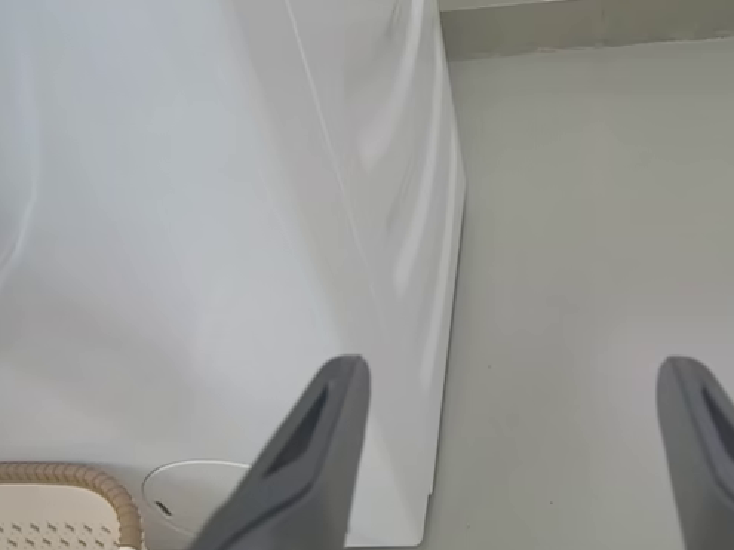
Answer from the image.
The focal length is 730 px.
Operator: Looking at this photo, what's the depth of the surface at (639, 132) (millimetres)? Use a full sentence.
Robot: The surface at (639, 132) has a depth from the camera of 864mm.
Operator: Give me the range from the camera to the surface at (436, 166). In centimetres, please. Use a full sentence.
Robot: The z-distance from the camera to the surface at (436, 166) is 65cm.
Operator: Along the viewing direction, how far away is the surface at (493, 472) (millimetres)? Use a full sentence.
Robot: The surface at (493, 472) appears at a camera distance of 551mm.
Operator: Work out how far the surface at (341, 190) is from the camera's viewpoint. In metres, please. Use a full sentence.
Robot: The surface at (341, 190) sits 0.36m from the camera.
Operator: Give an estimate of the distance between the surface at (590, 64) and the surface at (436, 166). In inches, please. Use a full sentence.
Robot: As the crow flies, the surface at (590, 64) to the surface at (436, 166) is 19in.
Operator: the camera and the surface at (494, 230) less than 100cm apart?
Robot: yes
